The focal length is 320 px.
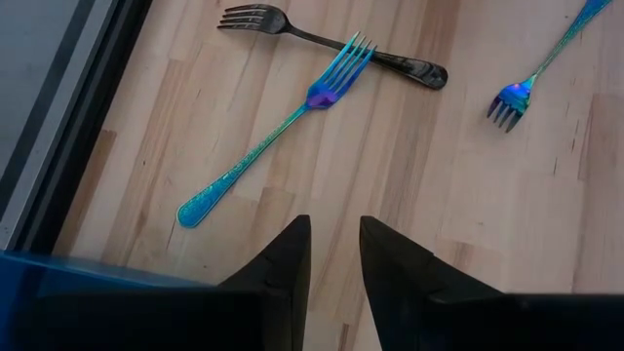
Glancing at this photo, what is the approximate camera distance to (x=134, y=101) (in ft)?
0.905

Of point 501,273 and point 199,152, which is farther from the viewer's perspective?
point 199,152

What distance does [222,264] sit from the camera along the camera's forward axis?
0.241 meters

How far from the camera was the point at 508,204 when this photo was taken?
9.16 inches

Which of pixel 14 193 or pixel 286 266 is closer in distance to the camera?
pixel 286 266

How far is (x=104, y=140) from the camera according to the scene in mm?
270

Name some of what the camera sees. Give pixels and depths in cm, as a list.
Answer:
- dark fork (331, 44): 26.6 cm
- blue fork (321, 96): 25.7 cm

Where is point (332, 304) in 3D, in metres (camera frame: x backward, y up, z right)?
(-0.229, -0.092, 0.014)

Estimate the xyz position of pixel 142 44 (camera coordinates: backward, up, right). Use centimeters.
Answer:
(-28.7, 12.3, -15.7)

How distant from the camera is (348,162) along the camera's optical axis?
0.249 metres

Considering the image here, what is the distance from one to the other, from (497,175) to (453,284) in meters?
0.208

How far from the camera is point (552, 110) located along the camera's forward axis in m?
0.243

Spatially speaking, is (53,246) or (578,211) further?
(53,246)

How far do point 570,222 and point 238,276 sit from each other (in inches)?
10.21

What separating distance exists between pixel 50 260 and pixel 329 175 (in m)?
0.202

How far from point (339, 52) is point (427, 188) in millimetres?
135

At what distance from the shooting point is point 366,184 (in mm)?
244

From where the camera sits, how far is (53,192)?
0.249 m
